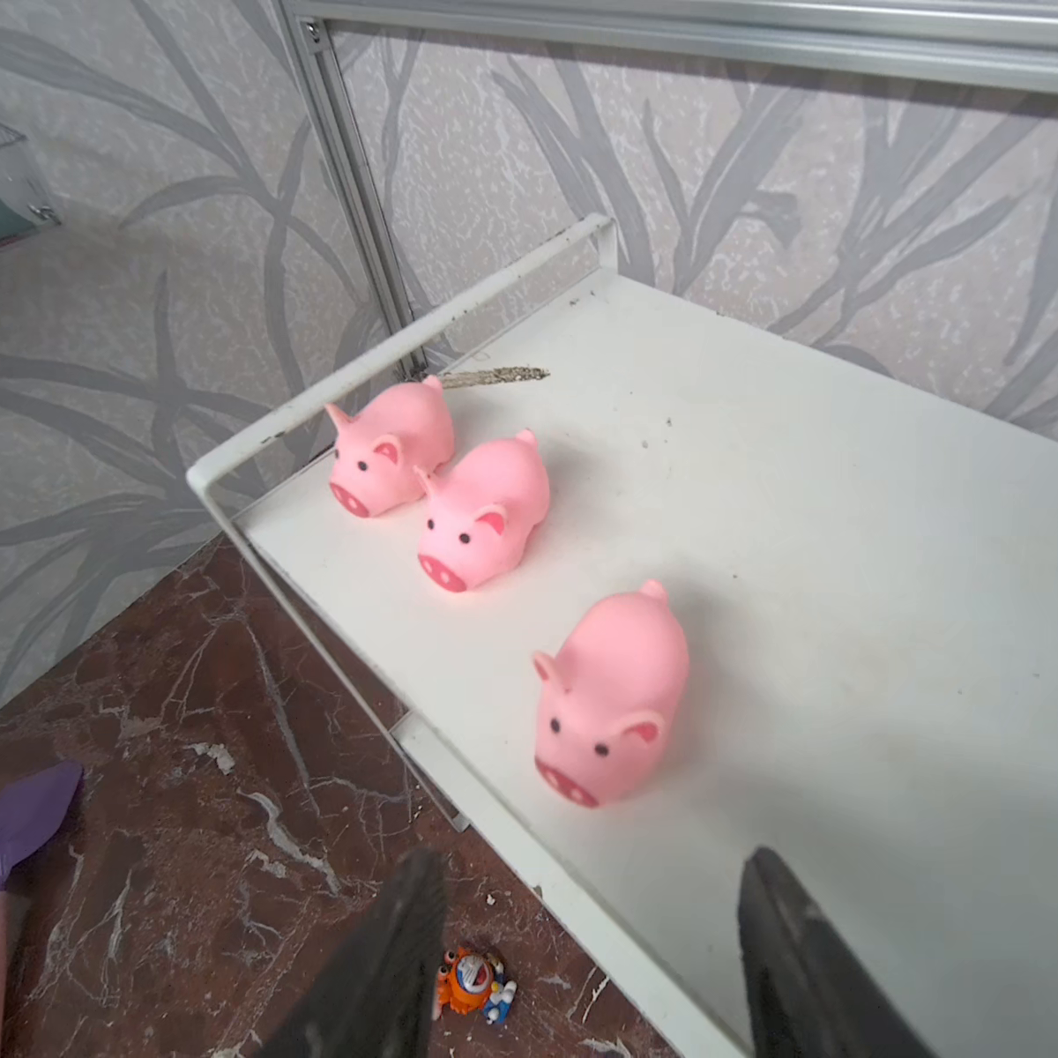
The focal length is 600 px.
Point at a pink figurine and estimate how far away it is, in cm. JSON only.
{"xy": [397, 443], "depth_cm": 18.4}
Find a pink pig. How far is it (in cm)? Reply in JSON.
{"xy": [614, 677], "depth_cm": 13.2}
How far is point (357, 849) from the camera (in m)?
0.459
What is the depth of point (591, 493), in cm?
20.3
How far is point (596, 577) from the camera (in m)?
0.181
